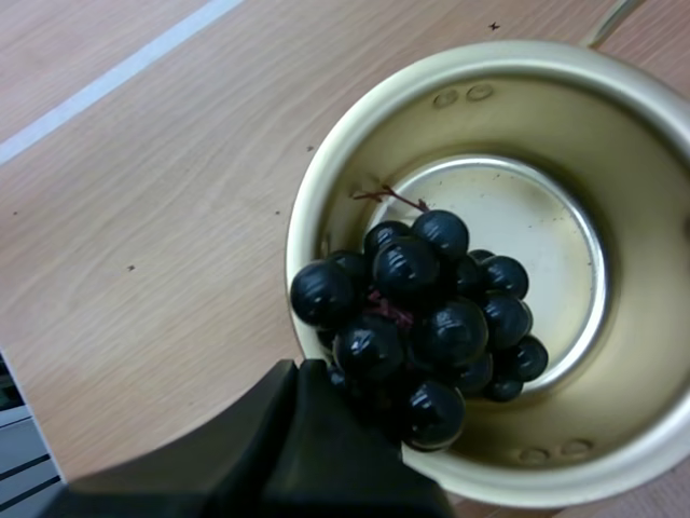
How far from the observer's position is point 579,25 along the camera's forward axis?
0.226 meters

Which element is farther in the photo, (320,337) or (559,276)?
(559,276)

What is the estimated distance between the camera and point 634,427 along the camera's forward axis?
0.144 metres

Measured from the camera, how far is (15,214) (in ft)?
0.803

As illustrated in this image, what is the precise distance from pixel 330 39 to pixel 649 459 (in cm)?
24.3

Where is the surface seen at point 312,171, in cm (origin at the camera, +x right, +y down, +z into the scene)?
(-1.4, -3.4, 15.9)

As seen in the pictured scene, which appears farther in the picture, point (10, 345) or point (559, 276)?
point (10, 345)

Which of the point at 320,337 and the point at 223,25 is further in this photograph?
the point at 223,25

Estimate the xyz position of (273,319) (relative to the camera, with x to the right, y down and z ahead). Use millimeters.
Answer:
(-40, 31, 224)

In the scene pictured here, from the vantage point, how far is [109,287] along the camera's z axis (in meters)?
0.234

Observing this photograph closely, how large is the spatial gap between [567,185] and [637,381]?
96 millimetres

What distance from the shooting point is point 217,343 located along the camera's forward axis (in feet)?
0.740

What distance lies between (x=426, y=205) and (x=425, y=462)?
0.124m

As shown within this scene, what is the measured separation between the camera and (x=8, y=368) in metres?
0.235

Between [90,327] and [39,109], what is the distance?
0.446 feet

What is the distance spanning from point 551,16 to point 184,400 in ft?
0.947

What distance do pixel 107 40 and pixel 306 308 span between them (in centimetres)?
23.9

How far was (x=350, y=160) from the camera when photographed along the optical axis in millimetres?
164

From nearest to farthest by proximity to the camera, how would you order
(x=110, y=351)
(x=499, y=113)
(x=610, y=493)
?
(x=610, y=493) → (x=499, y=113) → (x=110, y=351)

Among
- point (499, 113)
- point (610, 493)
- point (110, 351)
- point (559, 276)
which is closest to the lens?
point (610, 493)

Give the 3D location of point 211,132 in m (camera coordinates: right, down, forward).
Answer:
(-0.078, -0.074, 0.239)

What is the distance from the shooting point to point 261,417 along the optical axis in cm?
7.9

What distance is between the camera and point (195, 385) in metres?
0.224
